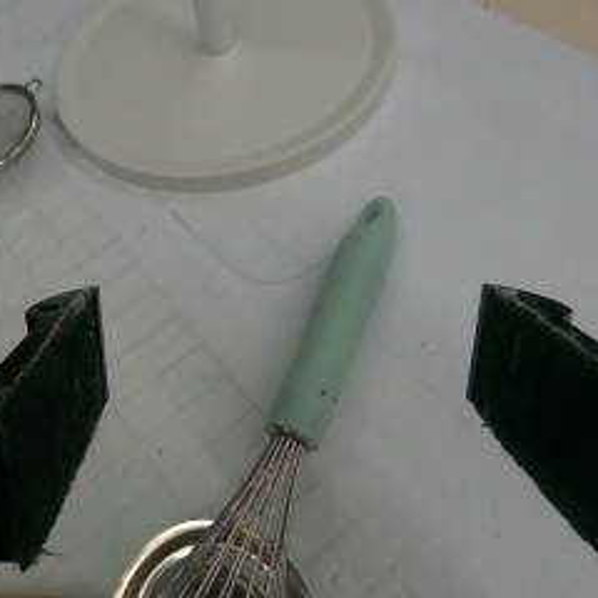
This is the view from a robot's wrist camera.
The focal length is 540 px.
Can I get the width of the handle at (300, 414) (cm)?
2 cm.
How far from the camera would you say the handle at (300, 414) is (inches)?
7 in.
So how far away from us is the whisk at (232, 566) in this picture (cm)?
19 cm.
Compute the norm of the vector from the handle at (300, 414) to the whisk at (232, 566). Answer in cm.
6 cm.
